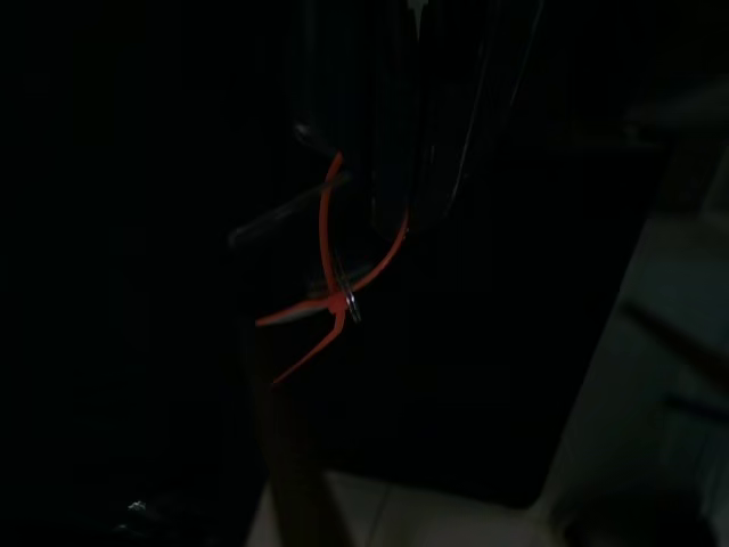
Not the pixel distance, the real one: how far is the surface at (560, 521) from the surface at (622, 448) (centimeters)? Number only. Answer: 17.6
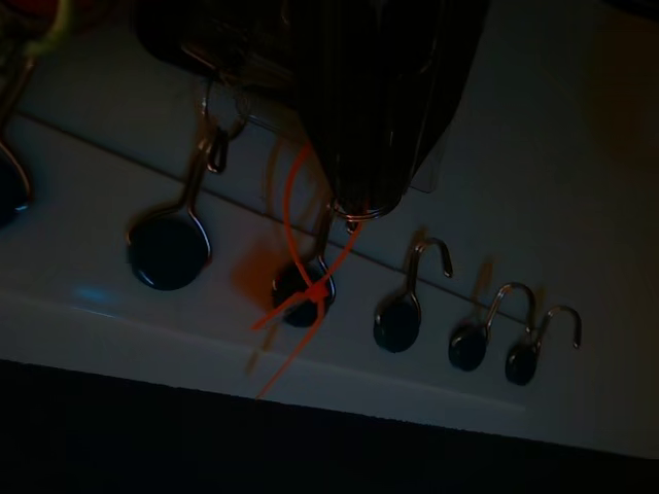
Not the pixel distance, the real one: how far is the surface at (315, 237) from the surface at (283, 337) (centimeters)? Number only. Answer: 3.8
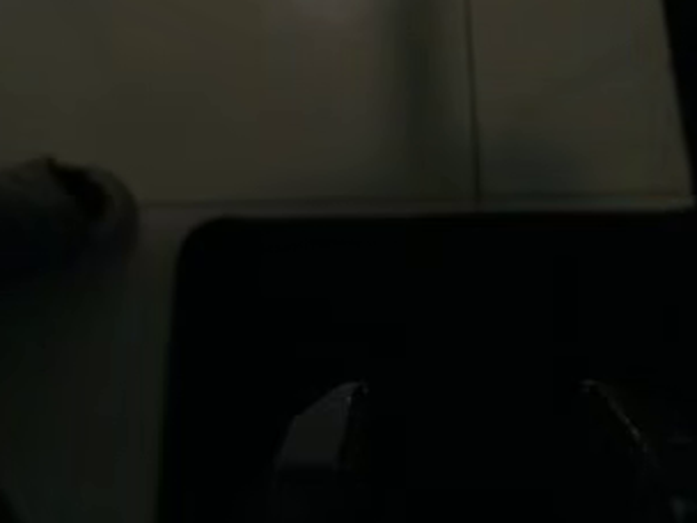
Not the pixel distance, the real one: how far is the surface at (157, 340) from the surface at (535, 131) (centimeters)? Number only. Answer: 40.3
